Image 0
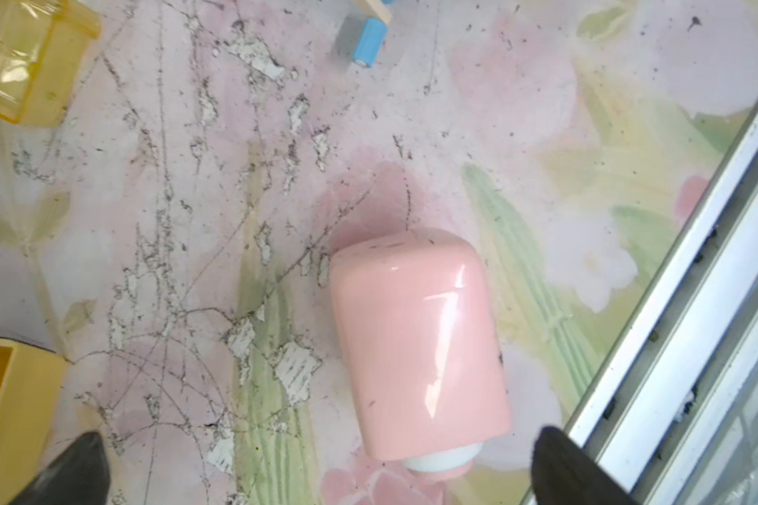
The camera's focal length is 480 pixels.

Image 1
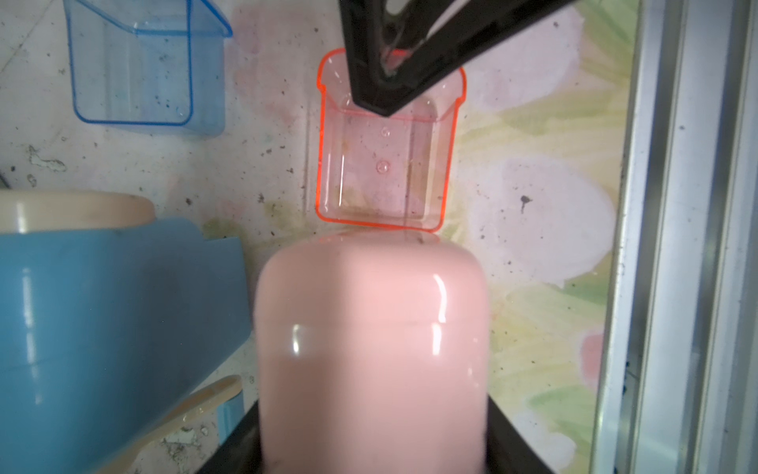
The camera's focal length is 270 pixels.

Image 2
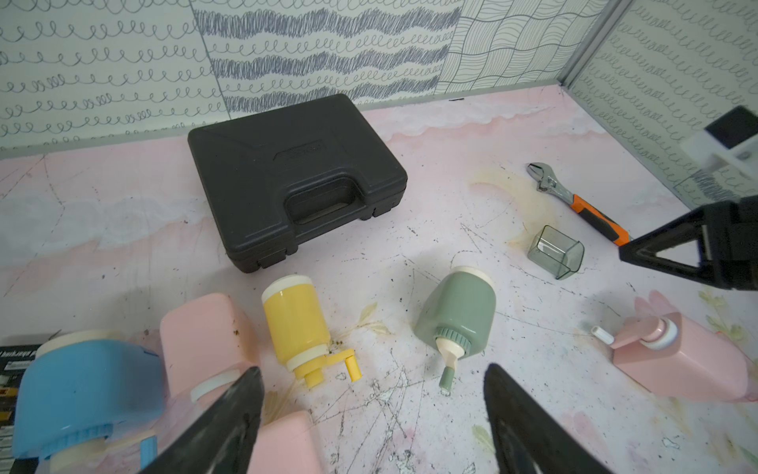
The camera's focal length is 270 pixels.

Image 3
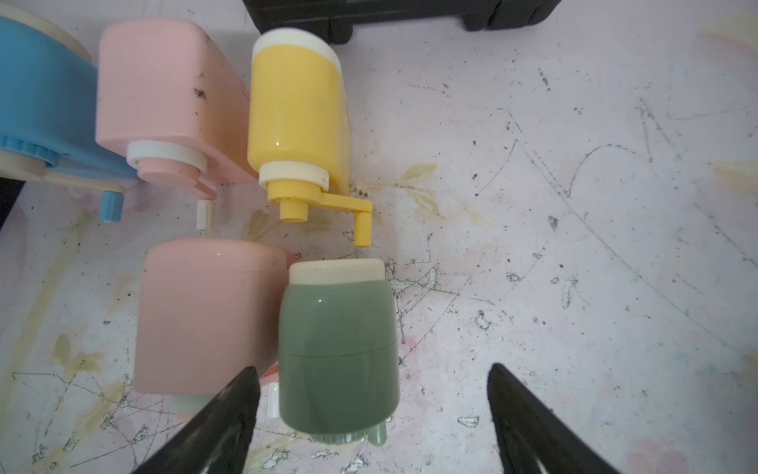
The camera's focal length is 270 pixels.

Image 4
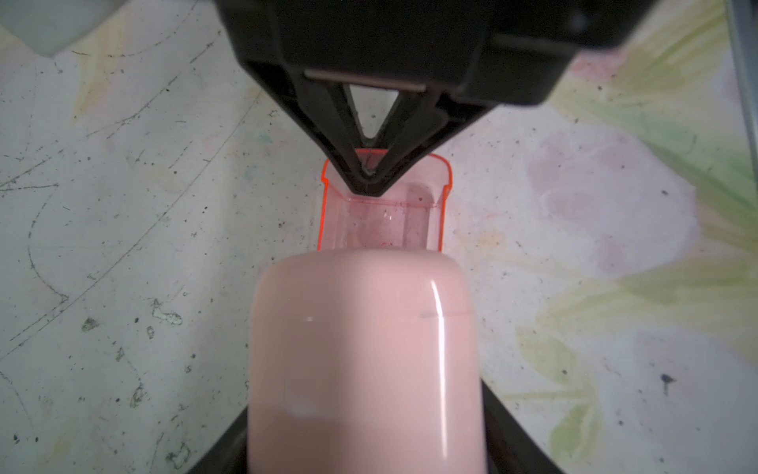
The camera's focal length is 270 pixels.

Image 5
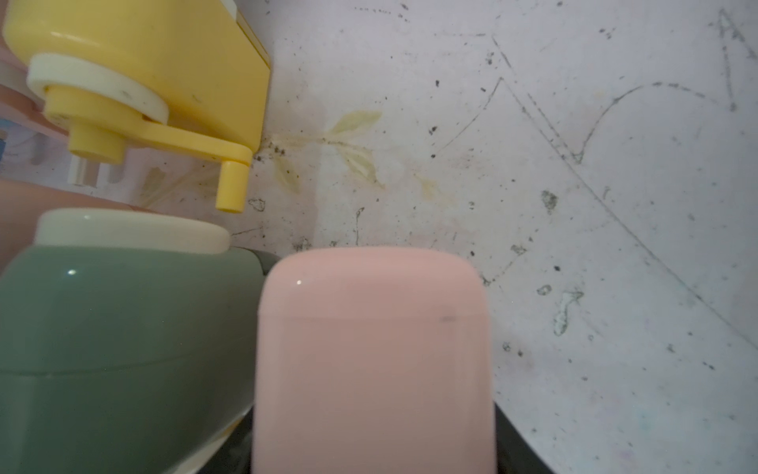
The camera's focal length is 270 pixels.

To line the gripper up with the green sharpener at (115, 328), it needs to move 6 centimeters to the left.
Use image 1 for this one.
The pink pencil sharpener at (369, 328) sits 5 centimeters from the gripper's fingertips.
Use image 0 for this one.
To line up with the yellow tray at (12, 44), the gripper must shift left.
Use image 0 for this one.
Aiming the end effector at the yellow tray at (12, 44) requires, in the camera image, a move up.
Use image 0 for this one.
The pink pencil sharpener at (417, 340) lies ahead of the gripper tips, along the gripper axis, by 6 centimeters.
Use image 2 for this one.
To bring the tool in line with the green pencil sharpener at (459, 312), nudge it right.
